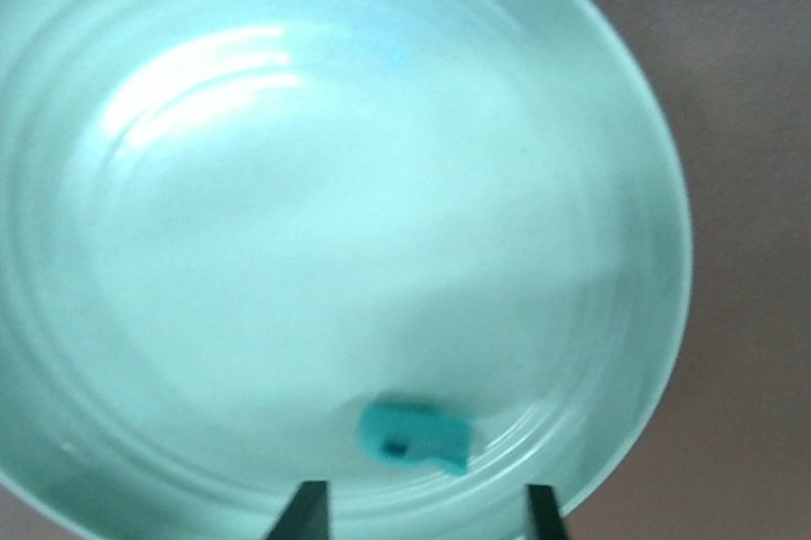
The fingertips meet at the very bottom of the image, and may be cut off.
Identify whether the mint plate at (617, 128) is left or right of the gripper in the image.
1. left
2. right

2

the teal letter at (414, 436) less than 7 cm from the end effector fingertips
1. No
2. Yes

2

